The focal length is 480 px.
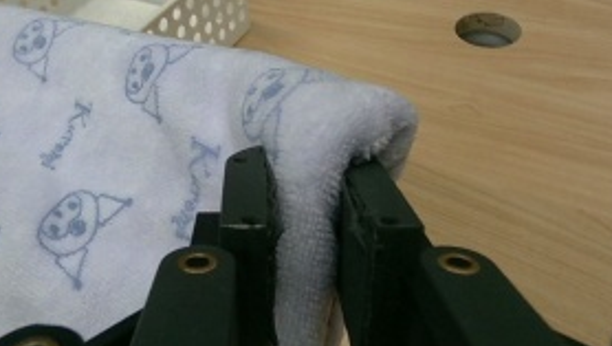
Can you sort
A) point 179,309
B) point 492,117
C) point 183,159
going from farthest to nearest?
point 492,117 > point 183,159 > point 179,309

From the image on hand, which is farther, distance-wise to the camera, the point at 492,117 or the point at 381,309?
the point at 492,117

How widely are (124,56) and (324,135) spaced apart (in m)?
0.099

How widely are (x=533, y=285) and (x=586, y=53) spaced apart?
204 mm

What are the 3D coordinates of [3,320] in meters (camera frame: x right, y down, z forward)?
(-0.072, 0.035, 0.107)

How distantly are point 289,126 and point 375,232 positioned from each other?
32 millimetres

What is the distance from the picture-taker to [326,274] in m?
0.089

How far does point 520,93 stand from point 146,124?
0.950ft

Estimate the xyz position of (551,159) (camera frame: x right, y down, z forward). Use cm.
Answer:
(14.8, -0.8, 30.6)

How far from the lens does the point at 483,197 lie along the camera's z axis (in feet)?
0.956

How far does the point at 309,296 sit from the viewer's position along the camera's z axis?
8.7 centimetres

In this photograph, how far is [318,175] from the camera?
9.1 centimetres

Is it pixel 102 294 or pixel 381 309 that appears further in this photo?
pixel 102 294

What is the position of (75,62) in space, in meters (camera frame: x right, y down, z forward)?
(-0.082, -0.039, 0.162)

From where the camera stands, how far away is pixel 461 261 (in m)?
0.074

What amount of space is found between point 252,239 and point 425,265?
0.026 m

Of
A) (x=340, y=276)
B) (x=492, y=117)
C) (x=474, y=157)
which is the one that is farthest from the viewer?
(x=492, y=117)

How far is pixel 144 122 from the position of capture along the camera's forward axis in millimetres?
135

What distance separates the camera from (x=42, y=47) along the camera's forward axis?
0.169 meters

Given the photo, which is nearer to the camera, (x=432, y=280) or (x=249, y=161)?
(x=432, y=280)

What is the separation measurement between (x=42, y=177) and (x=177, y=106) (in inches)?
1.76

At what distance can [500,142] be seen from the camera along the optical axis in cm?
31.8

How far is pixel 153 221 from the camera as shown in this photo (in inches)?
4.27
